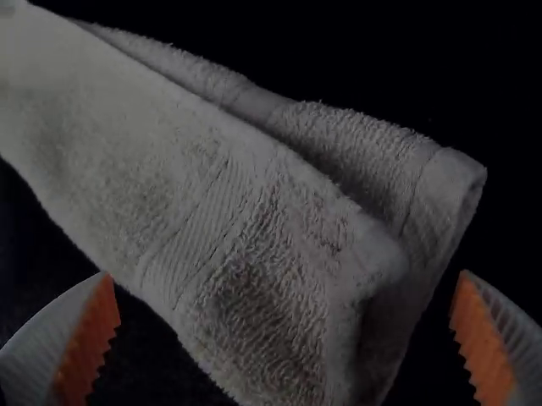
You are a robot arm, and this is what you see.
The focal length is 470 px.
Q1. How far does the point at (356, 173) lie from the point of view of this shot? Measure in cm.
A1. 15.0 centimeters

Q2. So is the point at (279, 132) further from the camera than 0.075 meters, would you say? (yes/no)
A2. yes

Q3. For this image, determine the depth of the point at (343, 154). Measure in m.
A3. 0.153 meters

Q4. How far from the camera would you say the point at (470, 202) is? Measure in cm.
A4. 13.3 centimeters

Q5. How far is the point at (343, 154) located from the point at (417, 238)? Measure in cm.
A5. 3.7 centimeters

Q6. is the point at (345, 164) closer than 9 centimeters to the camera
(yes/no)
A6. no

